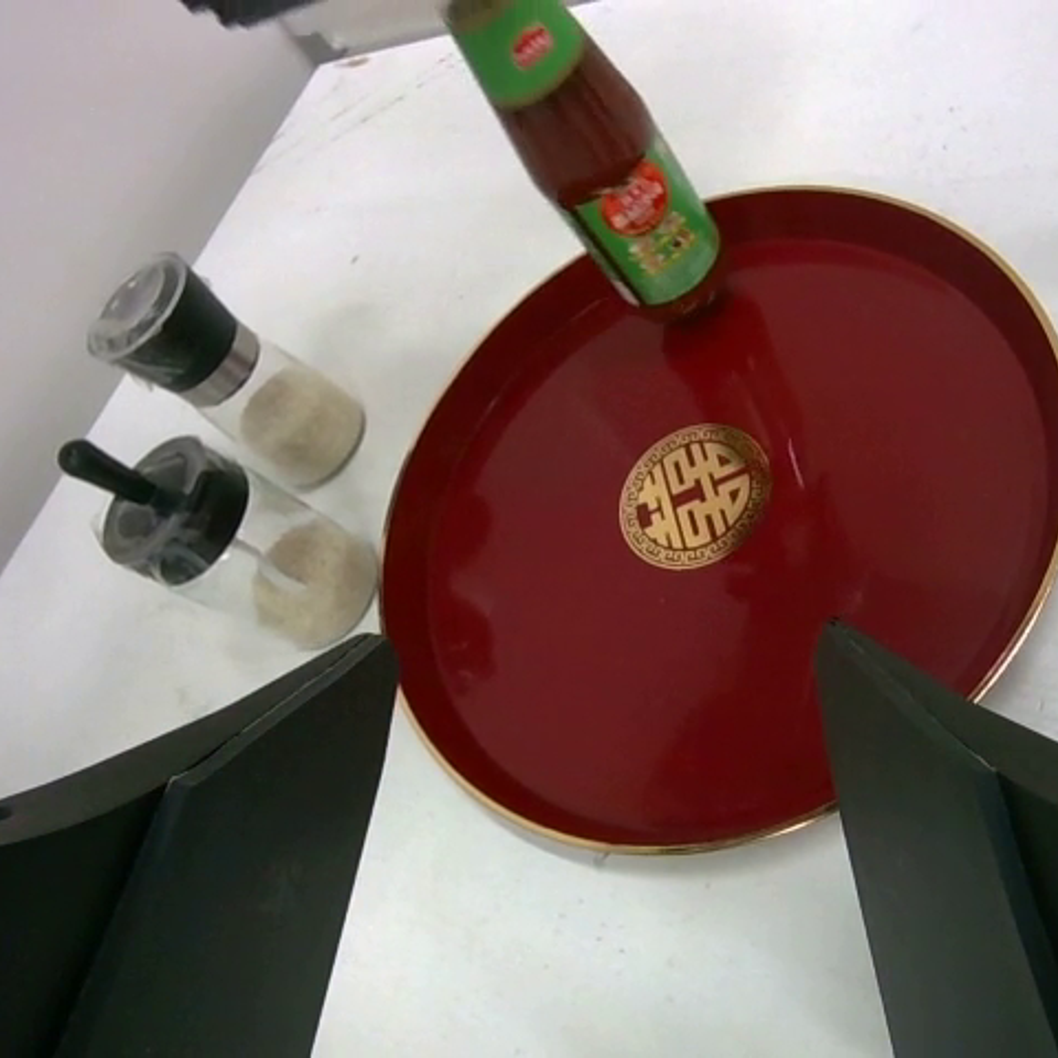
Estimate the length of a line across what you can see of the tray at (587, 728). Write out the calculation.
Physical span ≈ 29.3 cm
Opposite edges: (427, 740), (1029, 289)
Span in the image = √((1029 − 427)² + (740 − 289)²) = 752 px
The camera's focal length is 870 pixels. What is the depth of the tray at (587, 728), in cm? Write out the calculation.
Depth = focal length × physical span / span in the image = 870 × 29.3 / 752 = 33.9 cm
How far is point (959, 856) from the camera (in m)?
0.085
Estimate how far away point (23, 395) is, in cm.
67.1
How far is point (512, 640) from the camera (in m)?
0.385
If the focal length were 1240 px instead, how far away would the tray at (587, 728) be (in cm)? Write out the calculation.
Depth = focal length × physical span / span in the image = 1240 × 29.3 / 752 = 48.3 cm
